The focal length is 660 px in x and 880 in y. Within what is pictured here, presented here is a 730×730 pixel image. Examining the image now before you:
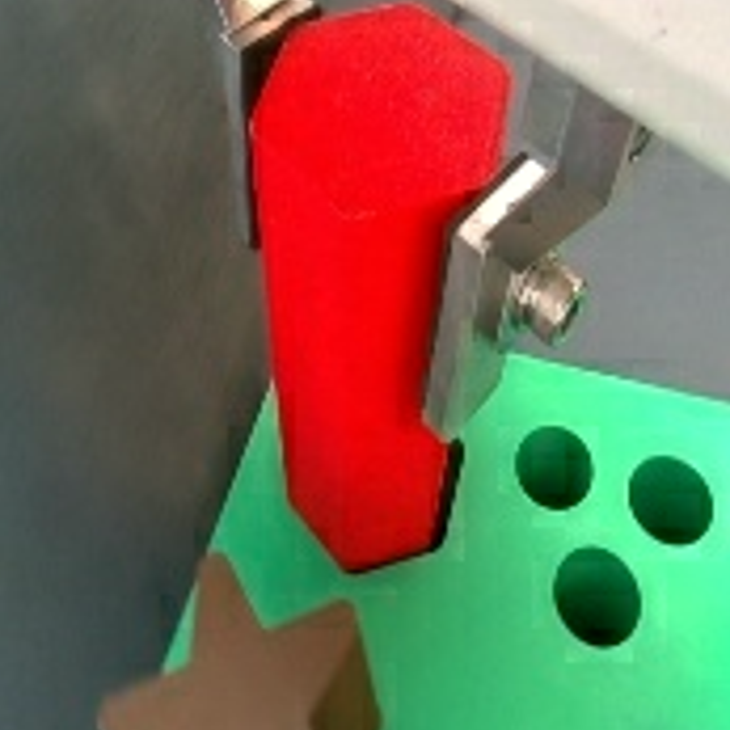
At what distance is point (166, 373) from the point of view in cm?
23.0

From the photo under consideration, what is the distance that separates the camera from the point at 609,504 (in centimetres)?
19.0

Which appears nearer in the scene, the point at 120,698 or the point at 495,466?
the point at 120,698

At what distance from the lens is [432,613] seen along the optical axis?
18.0 cm

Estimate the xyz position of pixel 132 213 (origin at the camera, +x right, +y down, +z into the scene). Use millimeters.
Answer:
(-83, -41, 235)

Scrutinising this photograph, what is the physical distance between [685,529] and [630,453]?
2.7 cm

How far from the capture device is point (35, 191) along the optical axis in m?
0.21

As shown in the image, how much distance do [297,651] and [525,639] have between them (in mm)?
74

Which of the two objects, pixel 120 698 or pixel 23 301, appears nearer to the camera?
pixel 120 698

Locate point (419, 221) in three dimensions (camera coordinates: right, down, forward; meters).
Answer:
(0.010, -0.019, 0.120)

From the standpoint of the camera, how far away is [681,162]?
1.061 ft

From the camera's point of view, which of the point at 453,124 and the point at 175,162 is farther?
the point at 175,162

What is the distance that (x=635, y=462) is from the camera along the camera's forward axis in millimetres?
196

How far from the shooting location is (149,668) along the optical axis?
205mm

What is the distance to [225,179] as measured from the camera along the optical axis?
26.5cm

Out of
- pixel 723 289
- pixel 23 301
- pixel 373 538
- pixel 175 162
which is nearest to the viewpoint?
pixel 373 538

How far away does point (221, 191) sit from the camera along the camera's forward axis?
26.2cm

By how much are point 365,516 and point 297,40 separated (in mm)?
88

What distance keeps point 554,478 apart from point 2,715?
0.18 metres

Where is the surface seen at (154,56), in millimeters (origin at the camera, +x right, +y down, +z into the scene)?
(-81, -88, 254)

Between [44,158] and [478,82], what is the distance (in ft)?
0.51

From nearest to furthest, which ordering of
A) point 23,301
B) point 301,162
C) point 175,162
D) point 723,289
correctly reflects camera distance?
1. point 301,162
2. point 23,301
3. point 175,162
4. point 723,289
